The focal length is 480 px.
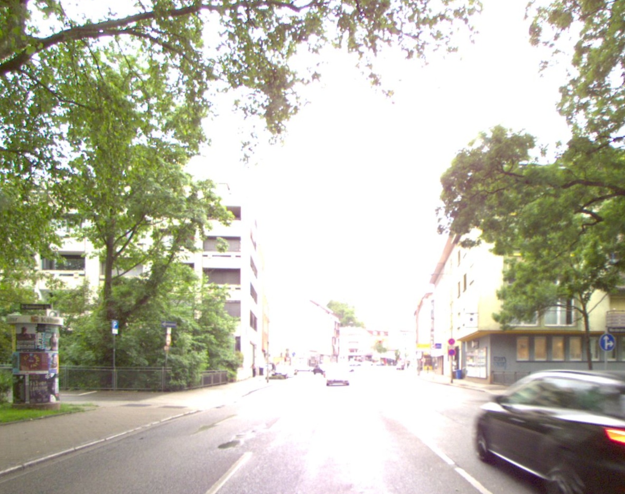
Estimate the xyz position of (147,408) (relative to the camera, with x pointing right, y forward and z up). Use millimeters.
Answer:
(-6002, 16968, -5841)

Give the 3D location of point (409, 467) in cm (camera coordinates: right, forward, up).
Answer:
(155, 691, -340)

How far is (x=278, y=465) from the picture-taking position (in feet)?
24.2

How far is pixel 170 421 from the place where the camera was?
13.3 metres

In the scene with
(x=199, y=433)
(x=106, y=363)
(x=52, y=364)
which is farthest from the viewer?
(x=106, y=363)

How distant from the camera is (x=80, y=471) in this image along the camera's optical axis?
24.2ft

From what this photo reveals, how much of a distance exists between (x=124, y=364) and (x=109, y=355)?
2933mm

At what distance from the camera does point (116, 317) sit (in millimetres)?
25667

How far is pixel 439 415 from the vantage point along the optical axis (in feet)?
46.5

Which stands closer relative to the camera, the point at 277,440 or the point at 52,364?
the point at 277,440

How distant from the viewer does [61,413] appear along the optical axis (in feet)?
45.7

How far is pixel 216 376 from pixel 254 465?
26797 millimetres

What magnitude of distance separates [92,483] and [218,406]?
41.2 ft

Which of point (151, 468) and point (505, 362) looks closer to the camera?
point (151, 468)

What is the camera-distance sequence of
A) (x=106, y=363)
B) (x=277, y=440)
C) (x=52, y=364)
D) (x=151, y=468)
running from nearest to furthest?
(x=151, y=468), (x=277, y=440), (x=52, y=364), (x=106, y=363)

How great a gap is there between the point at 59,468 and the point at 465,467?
6.67 meters

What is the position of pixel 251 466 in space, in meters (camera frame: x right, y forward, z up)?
(-1.00, 7.35, -3.55)

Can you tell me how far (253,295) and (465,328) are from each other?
83.2 feet

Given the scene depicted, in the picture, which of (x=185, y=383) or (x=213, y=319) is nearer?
(x=185, y=383)

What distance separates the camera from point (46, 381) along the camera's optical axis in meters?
13.9

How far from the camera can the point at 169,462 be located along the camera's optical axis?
786 centimetres

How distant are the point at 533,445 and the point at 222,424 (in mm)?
9777

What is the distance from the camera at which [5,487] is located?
6466 millimetres
